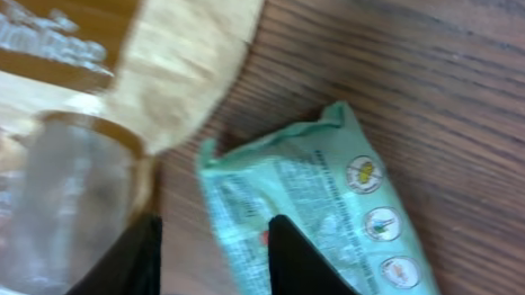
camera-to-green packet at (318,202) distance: 0.13m
